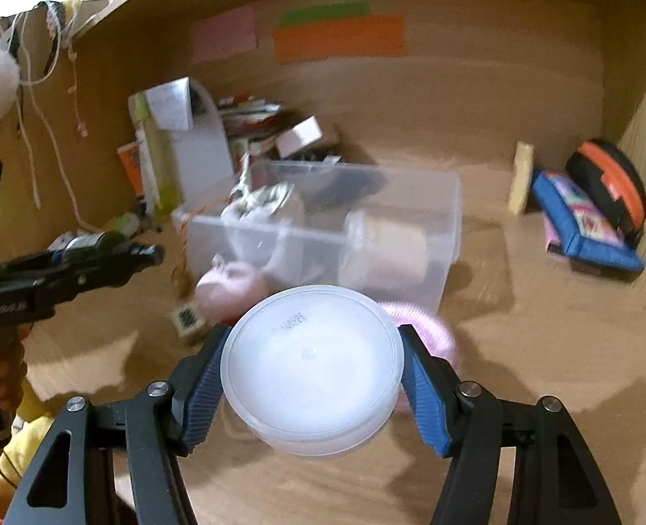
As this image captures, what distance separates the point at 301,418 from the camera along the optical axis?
0.081m

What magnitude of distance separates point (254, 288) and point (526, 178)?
35.6cm

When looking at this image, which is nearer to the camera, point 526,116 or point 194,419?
point 194,419

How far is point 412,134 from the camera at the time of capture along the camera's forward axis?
1.306 feet

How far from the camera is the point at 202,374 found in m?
0.080

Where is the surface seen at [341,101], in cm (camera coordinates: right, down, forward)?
(2.9, -24.3, 40.6)

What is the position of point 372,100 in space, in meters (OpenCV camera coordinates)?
(0.073, -0.236, 0.389)

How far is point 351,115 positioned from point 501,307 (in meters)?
0.340

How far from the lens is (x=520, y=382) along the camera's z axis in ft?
0.542

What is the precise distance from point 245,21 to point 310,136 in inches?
9.94

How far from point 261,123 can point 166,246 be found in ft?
0.693

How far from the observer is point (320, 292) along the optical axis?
113 mm

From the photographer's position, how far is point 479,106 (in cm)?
33.6

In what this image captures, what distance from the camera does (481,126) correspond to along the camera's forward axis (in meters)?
0.351

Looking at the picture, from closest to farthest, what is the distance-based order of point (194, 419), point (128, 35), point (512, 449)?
1. point (194, 419)
2. point (512, 449)
3. point (128, 35)

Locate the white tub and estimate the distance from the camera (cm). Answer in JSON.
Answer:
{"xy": [312, 370], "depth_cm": 9.3}

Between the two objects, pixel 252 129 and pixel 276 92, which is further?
pixel 276 92

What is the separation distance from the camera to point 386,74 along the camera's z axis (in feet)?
1.180
